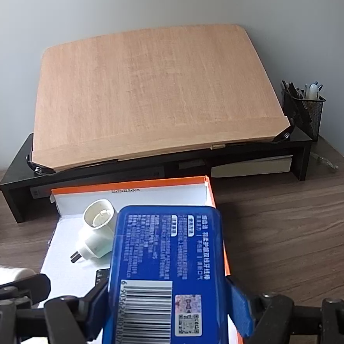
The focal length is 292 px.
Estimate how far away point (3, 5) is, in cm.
39.0
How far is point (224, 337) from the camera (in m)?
0.11
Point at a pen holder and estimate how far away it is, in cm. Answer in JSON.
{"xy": [303, 109], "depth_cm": 52.3}
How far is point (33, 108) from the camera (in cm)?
53.5
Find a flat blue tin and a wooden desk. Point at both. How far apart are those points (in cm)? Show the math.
Flat blue tin: pixel (165, 280), depth ≈ 12.6 cm
Wooden desk: pixel (340, 237), depth ≈ 35.1 cm
Difference in the image plane ≈ 24.3 cm
Depth difference = 35.1 - 12.6 = 22.5 cm
Straight-line distance = sqrt(difference in the image plane^2 + depth difference^2) = sqrt(24.3^2 + 22.5^2) = 33.1 cm
